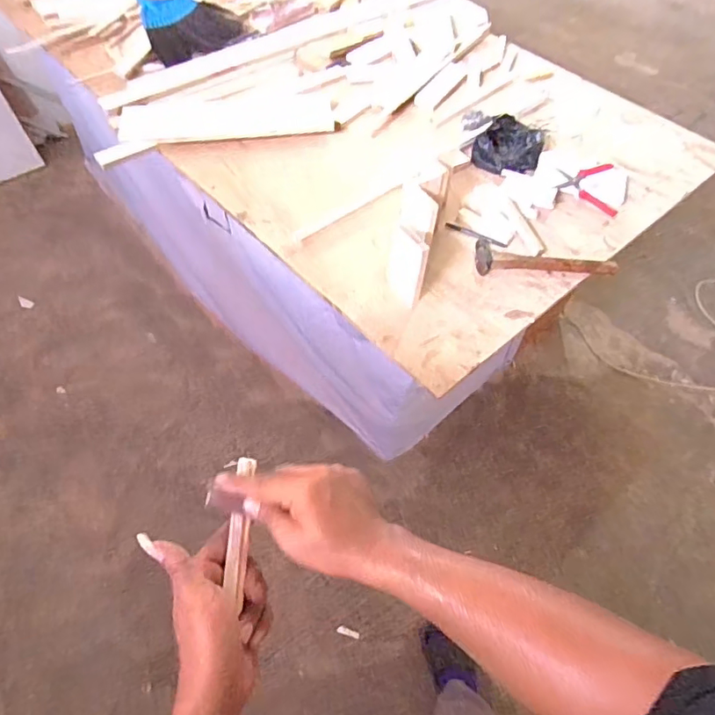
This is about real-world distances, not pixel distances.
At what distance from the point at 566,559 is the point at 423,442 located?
20.38 inches

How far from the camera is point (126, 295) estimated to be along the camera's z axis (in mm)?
1948

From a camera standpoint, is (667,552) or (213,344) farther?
(213,344)

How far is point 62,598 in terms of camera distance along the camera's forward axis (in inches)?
52.37

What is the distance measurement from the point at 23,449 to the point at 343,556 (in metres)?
1.495

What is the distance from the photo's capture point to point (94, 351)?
1799 millimetres

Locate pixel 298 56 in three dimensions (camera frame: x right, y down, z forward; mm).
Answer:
(-169, -850, 1501)

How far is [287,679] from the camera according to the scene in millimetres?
1273

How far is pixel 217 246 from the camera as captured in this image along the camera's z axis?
5.392 ft

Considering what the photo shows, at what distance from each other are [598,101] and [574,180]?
1.206 feet

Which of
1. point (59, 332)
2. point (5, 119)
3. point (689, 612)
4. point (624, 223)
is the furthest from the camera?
point (5, 119)

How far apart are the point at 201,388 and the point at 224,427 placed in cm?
18.2

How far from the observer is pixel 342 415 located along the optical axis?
163.2cm

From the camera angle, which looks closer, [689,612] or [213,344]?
[689,612]

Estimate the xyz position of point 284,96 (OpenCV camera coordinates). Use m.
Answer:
(-0.198, -0.700, 1.420)

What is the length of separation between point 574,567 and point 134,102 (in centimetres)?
171.2

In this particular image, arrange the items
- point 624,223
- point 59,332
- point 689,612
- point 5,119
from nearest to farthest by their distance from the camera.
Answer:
1. point 624,223
2. point 689,612
3. point 59,332
4. point 5,119

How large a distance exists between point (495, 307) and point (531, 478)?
0.786 m

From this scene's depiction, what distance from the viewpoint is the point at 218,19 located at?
1.543 meters

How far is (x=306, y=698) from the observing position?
49.62 inches

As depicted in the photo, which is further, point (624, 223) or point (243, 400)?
point (243, 400)

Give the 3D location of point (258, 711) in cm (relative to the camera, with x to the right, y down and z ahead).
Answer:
(-23.9, 85.5, 122.7)

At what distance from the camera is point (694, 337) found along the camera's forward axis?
1.929 metres
